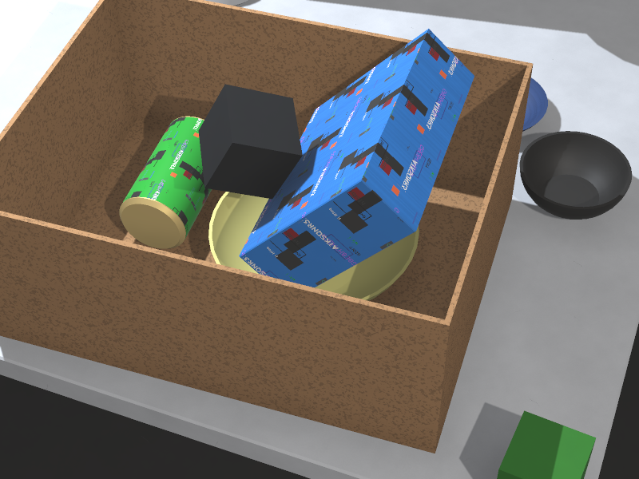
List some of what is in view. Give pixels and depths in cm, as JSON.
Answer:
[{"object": "cube", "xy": [249, 142], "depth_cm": 93.3}, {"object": "bowl", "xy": [574, 174], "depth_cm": 115.2}]

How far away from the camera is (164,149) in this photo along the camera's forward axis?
109.5 cm

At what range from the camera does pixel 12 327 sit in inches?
40.06

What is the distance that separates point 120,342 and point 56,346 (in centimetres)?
7.4

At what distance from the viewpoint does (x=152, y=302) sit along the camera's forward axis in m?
0.92

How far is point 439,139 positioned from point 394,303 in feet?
0.58

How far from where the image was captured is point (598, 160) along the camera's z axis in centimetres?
114.3

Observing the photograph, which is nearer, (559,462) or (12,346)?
(559,462)

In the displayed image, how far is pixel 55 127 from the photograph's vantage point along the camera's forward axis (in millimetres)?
1044

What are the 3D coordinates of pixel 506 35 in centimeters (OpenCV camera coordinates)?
(21.0, -22.8, 130.6)

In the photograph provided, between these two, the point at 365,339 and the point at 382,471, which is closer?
the point at 365,339

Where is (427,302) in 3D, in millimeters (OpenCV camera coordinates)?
(97, 57, 1049)

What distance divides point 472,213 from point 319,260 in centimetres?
24.7

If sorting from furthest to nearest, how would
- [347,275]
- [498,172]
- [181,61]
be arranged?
[181,61] → [347,275] → [498,172]

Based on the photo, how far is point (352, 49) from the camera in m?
1.06

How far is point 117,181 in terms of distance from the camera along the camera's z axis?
1157 mm

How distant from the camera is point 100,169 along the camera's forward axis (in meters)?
1.16

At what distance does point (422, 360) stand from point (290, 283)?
11.4 centimetres
